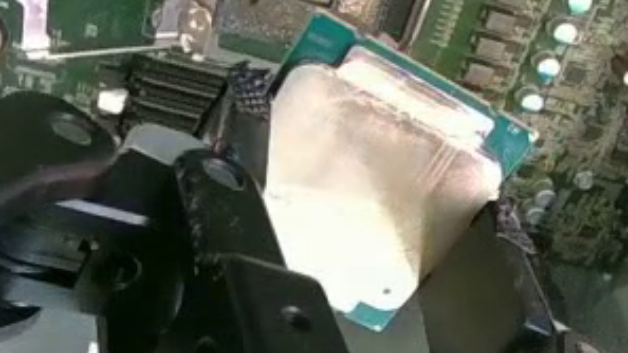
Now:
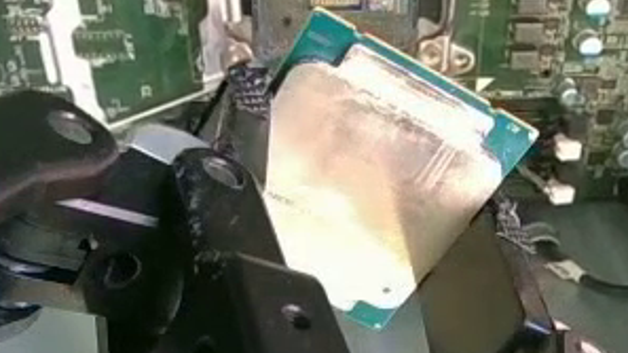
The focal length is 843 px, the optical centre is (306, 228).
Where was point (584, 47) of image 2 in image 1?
[525, 101]
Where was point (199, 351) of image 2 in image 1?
on the gripper
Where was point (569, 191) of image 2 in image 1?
hidden
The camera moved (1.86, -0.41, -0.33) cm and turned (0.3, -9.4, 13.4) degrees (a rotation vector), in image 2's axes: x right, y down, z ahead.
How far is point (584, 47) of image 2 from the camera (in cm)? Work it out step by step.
Same point in image 1: (525, 101)
Lens distortion: small
Without the rotation = (525, 101) rotated by (-0.3, 9.4, -13.4) degrees = (641, 32)
Shift in x = 641 - 584 = 57 px
Pixels from centre = 641 - 306 = 335 px
Depth = (focal length · move right - pixels from centre · move ahead) / shift = (843 · 1.86 - 335 · (-0.33)) / 57 = (1567.98 - (-110.55)) / 57 = 1678.53 / 57 = 29.4 cm
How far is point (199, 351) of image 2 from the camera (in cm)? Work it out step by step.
Same point in image 1: it moves with the camera, so can't triangulate
Depth ≈ 9.0 cm
